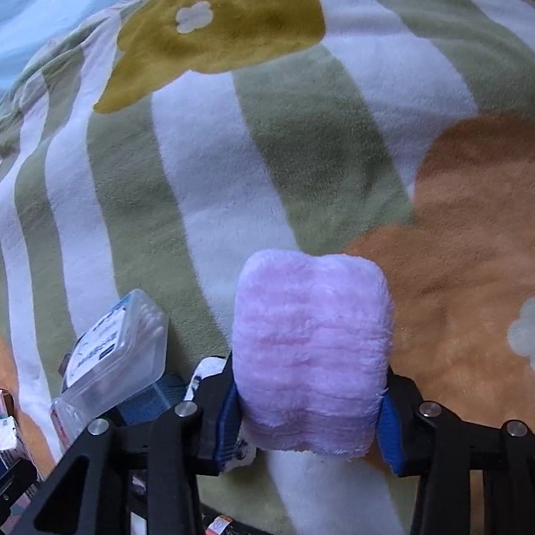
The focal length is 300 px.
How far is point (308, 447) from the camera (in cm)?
9.6
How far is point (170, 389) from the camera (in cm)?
16.3
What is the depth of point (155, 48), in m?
0.21
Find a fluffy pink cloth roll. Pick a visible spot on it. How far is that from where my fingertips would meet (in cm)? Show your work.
Where the fingertips would meet: pixel (307, 358), depth: about 12.9 cm
Fluffy pink cloth roll: pixel (309, 338), depth: about 8.7 cm
Forward = object depth - fingertip depth = 8.7 - 12.9 = -4.2 cm
Right of the fingertips: about 0.0 cm
Down from the fingertips: about -1.8 cm
Total distance = sqrt(forward^2 + right^2 + down^2) = sqrt((-4.2)^2 + 0.0^2 + (-1.8)^2) = 4.6 cm
